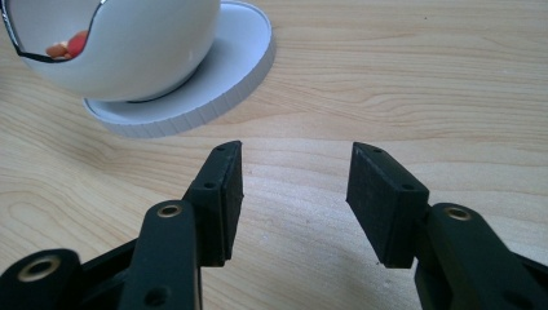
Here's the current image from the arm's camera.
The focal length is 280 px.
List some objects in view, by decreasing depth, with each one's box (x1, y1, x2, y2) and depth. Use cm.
white bowl: [0, 0, 220, 102], 15.0 cm
red candy: [67, 31, 88, 58], 14.6 cm

